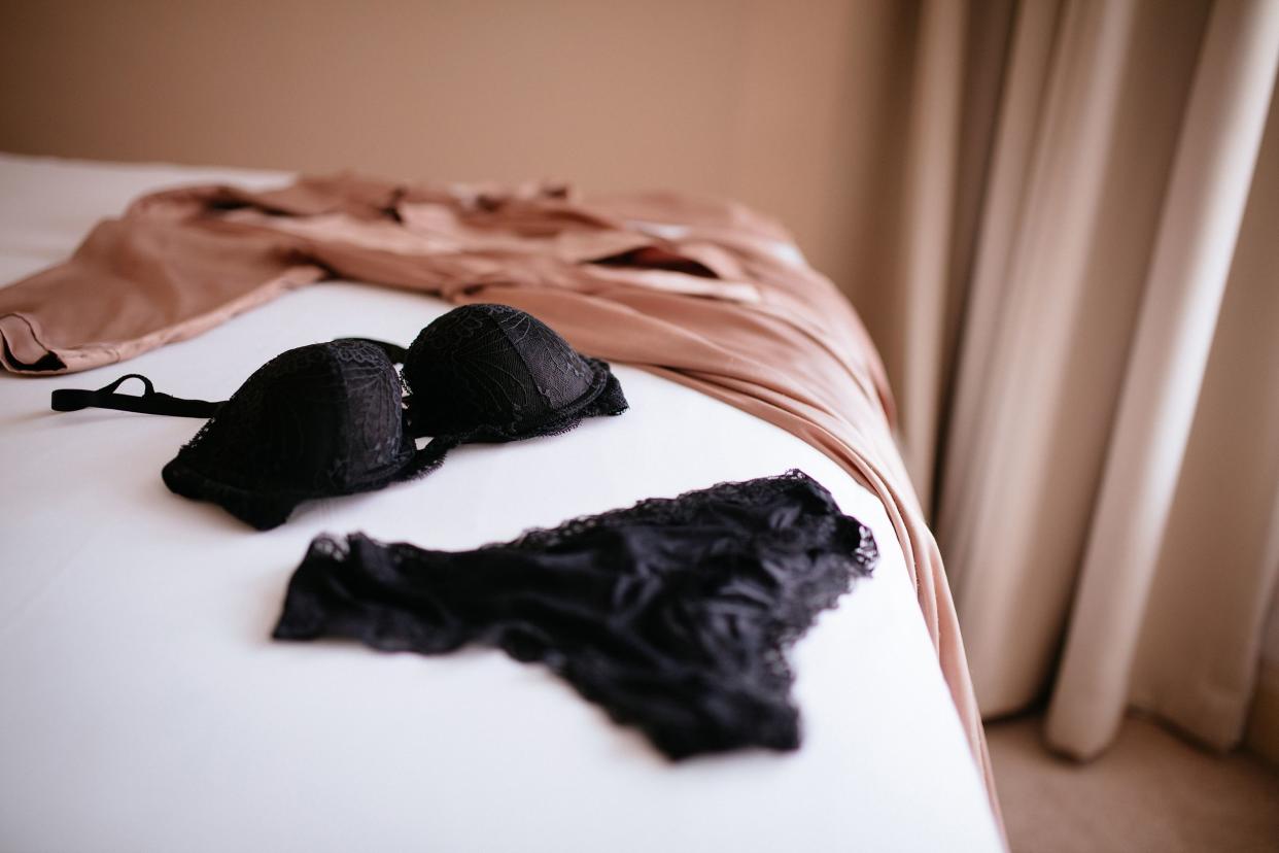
Q1. From where this photo was taken, how far away is the black elastic strap at (131, 401)?
A1. 67.5cm

Q2. How far is the black lace bra at (371, 412) to the black elastic strap at (131, 401)?
A2. 21.1cm

Q3. Depth estimate for the black lace bra at (371, 412), please.
A3. 58.9cm

Q4. What distance separates the bra cup at (300, 435) from the camera?
A4. 57.0cm

Q5. i need the depth for the spot at pixel (340, 365)
A5. 58.1cm

